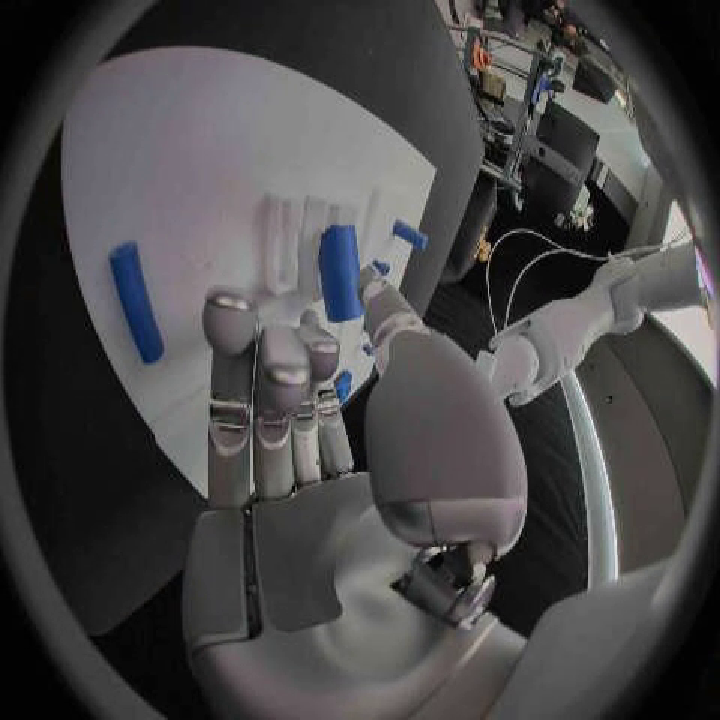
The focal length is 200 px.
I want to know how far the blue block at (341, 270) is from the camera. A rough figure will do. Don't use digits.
One hundred forty-four millimetres.
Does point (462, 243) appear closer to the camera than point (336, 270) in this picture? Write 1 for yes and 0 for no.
0
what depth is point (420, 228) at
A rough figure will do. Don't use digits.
Three hundred fourteen millimetres.
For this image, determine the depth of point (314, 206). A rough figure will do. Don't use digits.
One hundred twenty-three millimetres.
